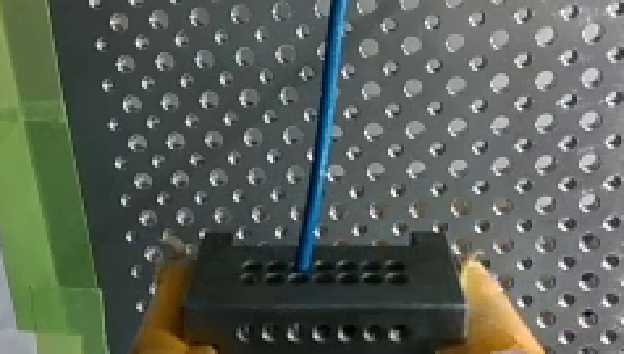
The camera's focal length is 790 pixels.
* **the spot at column 66, row 200 z-depth:** 413mm.
* **the spot at column 302, row 177 depth:** 393mm.
* **viewer distance to the spot at column 38, row 297:** 432mm.
* **the spot at column 200, row 85 to the spot at column 66, row 200 dist:** 97mm.
* **the spot at column 200, row 85 z distance from camera:** 386mm.
* **distance camera to the spot at column 121, row 148:** 401mm.
* **lens-to-spot at column 74, row 232 distance:** 418mm.
* **the spot at column 593, row 69–the spot at column 121, row 148 distance:** 231mm.
